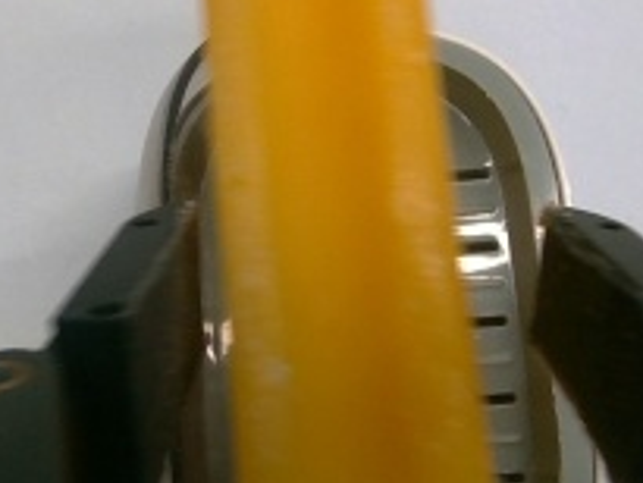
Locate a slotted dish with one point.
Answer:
(503,352)

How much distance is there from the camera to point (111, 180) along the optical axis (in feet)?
0.58

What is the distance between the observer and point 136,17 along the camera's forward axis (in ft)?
0.62

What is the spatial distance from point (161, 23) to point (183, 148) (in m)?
0.08

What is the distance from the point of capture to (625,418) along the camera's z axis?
0.08m

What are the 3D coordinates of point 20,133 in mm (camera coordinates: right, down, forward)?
(-78, -28, 177)

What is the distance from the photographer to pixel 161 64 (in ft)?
0.61

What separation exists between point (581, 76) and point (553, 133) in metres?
0.02

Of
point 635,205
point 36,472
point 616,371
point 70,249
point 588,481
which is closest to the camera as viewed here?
point 36,472

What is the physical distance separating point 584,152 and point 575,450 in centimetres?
10.3

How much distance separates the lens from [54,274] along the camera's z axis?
0.561ft

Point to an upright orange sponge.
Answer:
(352, 286)

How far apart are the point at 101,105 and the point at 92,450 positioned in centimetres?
12.4

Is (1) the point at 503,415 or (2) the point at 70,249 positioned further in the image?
(2) the point at 70,249

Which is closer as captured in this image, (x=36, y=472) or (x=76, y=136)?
(x=36, y=472)

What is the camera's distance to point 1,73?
0.591 ft

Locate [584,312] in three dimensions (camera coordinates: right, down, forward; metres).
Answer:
(0.036, 0.010, 0.091)

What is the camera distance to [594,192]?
0.20 metres

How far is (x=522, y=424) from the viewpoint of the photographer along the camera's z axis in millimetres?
130
